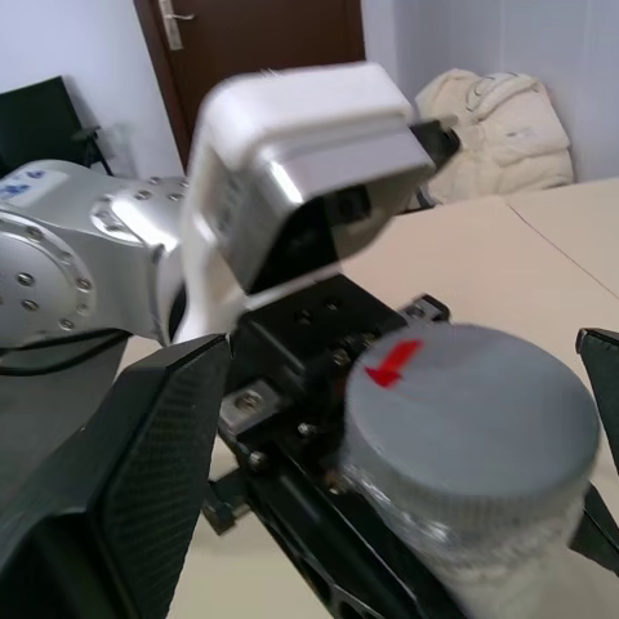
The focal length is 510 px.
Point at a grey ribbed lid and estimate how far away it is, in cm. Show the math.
Location: (482, 432)
Opposite edges: (345, 416), (599, 433)
Apparent size = √((599 - 345)² + (433 - 416)²) = 255 px
Physical size ≈ 4.7 cm
Distance from the camera = focal length · physical size / apparent size = 510 · 4.7 / 255 = 9.4 cm
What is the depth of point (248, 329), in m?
0.140
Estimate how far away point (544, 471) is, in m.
0.086
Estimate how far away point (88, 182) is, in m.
0.194
